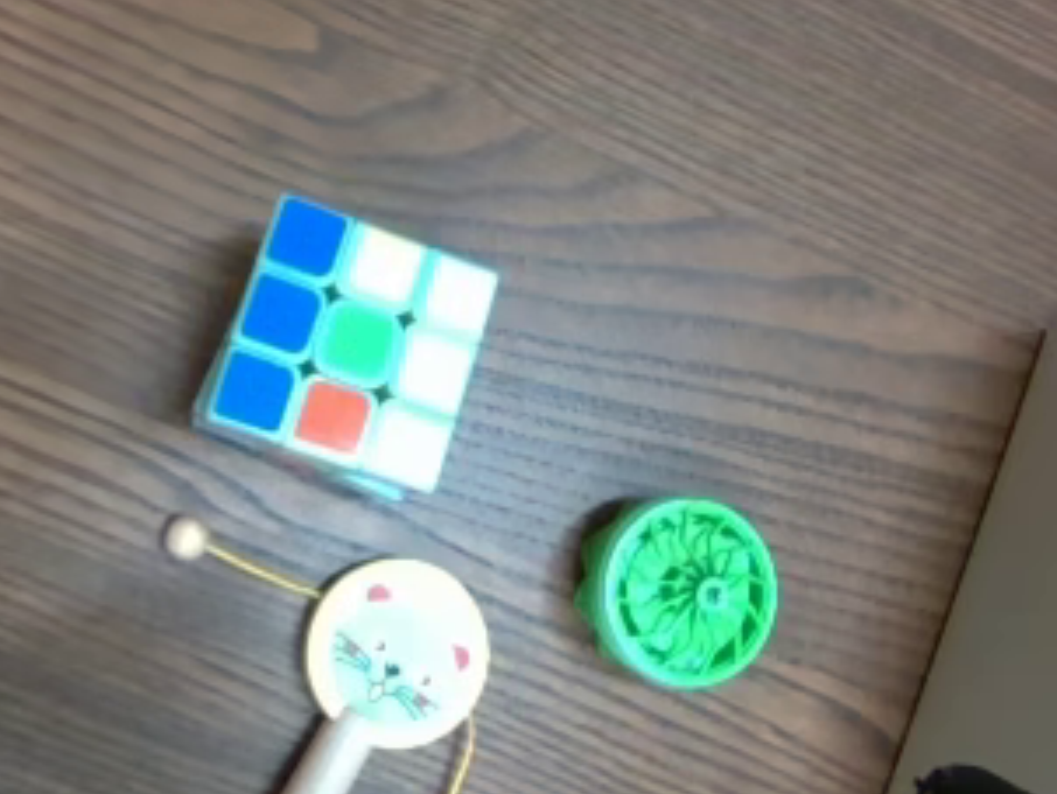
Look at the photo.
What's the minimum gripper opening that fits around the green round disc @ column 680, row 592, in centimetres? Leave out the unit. 5.6
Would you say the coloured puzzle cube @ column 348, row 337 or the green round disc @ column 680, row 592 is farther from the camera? green round disc
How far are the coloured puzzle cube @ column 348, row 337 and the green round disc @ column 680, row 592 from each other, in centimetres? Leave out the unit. 12.1
